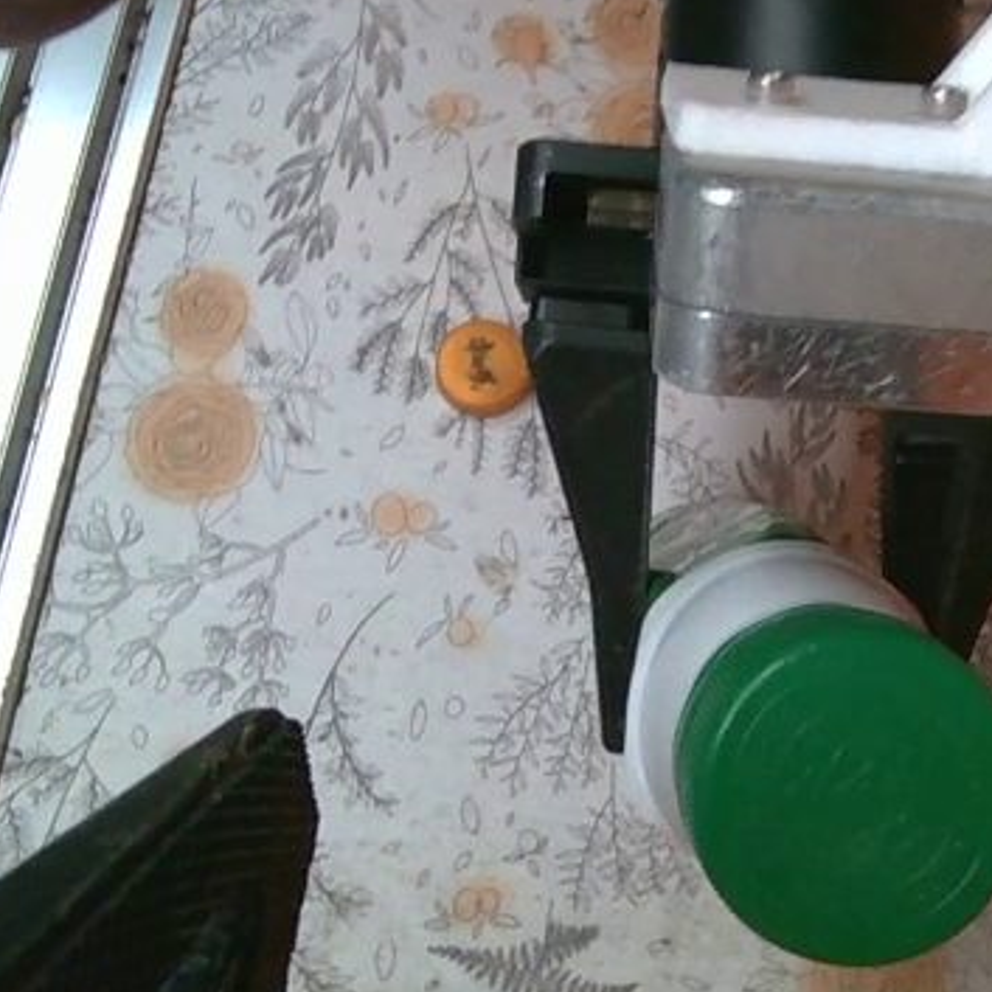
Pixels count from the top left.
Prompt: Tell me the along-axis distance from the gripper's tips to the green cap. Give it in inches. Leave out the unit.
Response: 0.8

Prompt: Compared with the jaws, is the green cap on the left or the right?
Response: right

